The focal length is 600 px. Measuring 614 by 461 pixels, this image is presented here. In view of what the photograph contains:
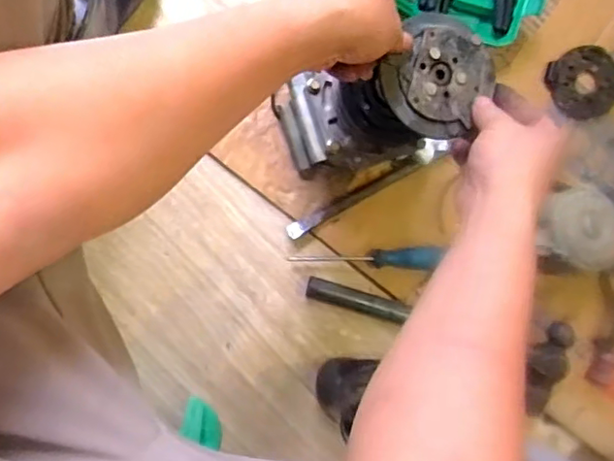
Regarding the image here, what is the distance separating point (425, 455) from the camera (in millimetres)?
331

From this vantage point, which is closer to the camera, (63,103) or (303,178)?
(63,103)

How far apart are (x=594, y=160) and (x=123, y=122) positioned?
2.341 ft

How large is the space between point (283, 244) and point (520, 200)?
13.88 inches

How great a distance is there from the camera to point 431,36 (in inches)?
19.54

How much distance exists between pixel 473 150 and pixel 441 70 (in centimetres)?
8.7

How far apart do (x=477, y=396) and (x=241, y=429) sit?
434 millimetres

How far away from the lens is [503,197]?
1.360ft

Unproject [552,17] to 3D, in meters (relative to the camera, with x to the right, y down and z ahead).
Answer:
(0.306, -0.266, 0.758)

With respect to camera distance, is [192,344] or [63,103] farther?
[192,344]

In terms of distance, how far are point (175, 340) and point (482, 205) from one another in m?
0.422

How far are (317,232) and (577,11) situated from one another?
429 mm

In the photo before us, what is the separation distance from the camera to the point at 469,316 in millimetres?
376

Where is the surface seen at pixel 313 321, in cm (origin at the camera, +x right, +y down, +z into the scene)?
(0.8, 11.0, 73.4)

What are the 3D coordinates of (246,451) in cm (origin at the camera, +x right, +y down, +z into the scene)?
(-7.1, 26.0, 71.5)

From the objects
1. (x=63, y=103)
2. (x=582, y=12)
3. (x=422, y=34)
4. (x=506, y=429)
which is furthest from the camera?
(x=582, y=12)

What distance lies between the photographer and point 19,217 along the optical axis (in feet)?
0.831

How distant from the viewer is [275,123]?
2.329 ft

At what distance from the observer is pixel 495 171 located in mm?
430

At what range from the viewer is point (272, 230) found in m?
0.717

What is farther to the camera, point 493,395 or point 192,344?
point 192,344

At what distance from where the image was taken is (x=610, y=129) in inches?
32.15

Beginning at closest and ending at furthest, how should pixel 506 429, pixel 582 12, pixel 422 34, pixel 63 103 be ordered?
pixel 63 103 < pixel 506 429 < pixel 422 34 < pixel 582 12
